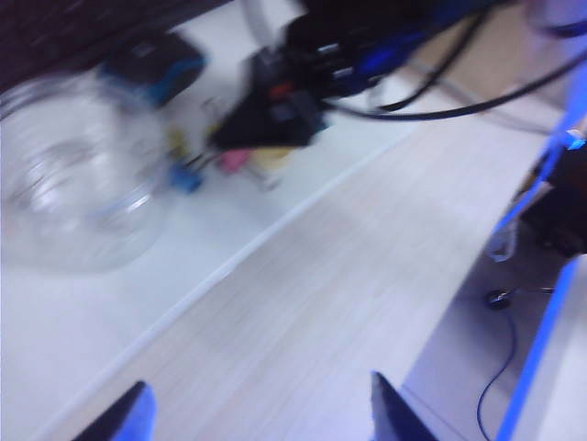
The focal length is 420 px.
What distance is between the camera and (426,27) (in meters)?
0.230

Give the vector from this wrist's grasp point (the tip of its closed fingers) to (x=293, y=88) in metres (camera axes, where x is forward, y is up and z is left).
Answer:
(0.140, 0.113, -0.005)

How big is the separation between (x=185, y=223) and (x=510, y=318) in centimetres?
132.2

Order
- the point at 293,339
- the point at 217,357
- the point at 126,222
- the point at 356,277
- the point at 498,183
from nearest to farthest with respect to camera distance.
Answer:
the point at 126,222
the point at 217,357
the point at 293,339
the point at 356,277
the point at 498,183

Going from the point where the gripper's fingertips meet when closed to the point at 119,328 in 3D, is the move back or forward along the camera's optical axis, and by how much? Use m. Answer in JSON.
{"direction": "forward", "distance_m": 0.152}

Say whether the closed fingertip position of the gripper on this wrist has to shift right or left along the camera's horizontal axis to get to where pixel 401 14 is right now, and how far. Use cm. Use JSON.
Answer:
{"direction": "right", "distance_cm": 6.3}

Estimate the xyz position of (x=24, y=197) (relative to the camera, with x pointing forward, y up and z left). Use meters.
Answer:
(0.270, 0.016, 0.179)

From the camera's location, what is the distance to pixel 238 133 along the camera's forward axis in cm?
26.8

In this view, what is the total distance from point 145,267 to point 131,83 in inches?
5.56

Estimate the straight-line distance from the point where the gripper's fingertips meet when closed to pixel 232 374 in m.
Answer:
0.225

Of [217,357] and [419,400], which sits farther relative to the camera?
[419,400]

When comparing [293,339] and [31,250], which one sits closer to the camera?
[31,250]

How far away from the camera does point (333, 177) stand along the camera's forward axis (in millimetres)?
352

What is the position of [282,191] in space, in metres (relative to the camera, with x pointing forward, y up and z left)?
(0.330, 0.024, 0.015)

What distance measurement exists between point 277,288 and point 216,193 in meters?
0.095

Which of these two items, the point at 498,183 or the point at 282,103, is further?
the point at 498,183

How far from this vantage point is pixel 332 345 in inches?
13.16

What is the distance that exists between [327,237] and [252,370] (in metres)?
0.138

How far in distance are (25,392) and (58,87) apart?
18.8 centimetres

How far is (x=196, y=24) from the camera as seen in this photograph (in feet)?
1.339

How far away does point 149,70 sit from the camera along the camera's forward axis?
0.315 metres

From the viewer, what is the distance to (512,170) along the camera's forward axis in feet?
1.673

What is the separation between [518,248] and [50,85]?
5.155 feet

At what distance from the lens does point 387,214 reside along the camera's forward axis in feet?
1.383

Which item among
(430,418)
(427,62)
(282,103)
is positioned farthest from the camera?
(430,418)

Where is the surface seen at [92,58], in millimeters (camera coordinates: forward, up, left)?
(332, 130, 166)

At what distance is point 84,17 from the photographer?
13.37 inches
